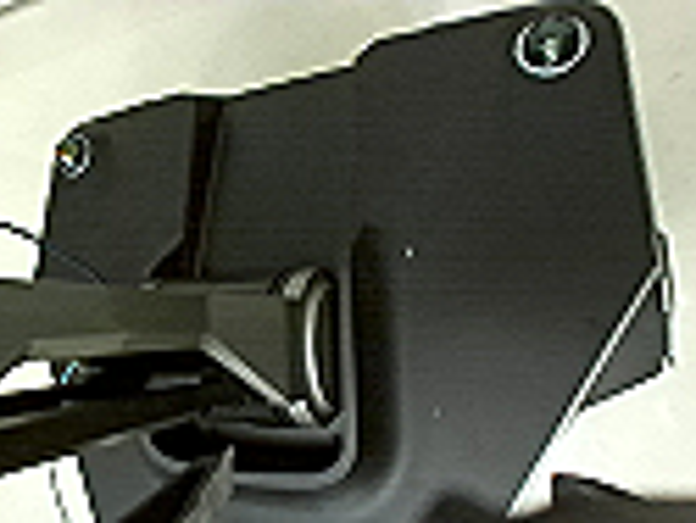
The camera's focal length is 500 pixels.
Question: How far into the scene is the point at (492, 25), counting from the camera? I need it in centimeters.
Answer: 44.6

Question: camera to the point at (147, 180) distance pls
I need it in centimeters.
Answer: 56.0

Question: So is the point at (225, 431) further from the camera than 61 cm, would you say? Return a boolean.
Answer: false

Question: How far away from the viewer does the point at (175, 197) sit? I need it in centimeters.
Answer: 53.9

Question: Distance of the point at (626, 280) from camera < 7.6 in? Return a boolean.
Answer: false

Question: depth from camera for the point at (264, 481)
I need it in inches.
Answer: 15.5

